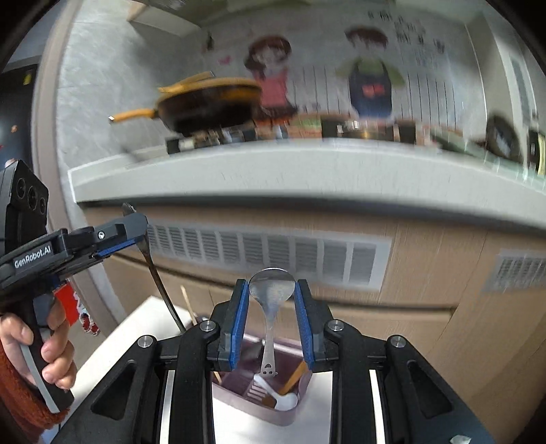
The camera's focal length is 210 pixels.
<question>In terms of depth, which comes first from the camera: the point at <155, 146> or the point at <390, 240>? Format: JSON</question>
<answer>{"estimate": "point at <390, 240>"}</answer>
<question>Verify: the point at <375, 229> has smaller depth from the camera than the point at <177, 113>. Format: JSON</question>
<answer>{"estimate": true}</answer>
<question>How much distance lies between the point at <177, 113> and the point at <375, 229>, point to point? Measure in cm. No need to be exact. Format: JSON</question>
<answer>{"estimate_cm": 49}</answer>
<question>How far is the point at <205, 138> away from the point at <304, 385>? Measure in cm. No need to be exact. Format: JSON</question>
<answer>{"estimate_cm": 53}</answer>
